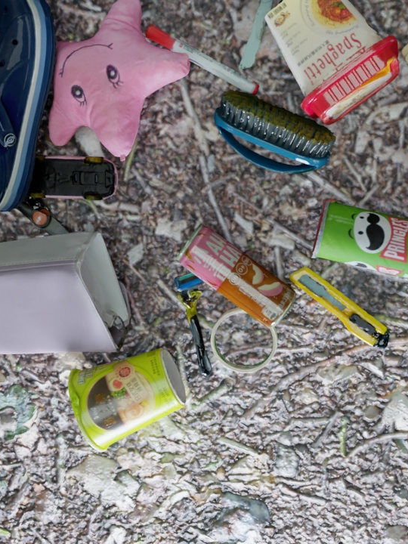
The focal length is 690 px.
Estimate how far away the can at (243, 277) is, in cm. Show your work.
Edges: (187, 241), (286, 312)
Physical span across the line of sight ≈ 14.8 cm
Span in the image = √((286 − 187)² + (312 − 241)²) = 122 px
Depth = focal length × physical span / span in the image = 690 × 14.8 / 122 = 83.7 cm
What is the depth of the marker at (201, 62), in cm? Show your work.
Edges: (146, 29), (257, 91)
Physical span across the line of sight ≈ 14.8 cm
Span in the image = √((257 − 146)² + (91 − 29)²) = 127 px
Depth = focal length × physical span / span in the image = 690 × 14.8 / 127 = 80.4 cm
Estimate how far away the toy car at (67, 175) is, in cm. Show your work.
Edges: (32, 176), (117, 179)
Physical span across the line of sight ≈ 10.5 cm
Span in the image = √((117 − 32)² + (179 − 176)²) = 85 px
Depth = focal length × physical span / span in the image = 690 × 10.5 / 85 = 85.2 cm
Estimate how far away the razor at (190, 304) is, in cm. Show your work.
Edges: (182, 275), (211, 374)
Physical span across the line of sight ≈ 13.3 cm
Span in the image = √((211 − 182)² + (374 − 275)²) = 103 px
Depth = focal length × physical span / span in the image = 690 × 13.3 / 103 = 89.1 cm
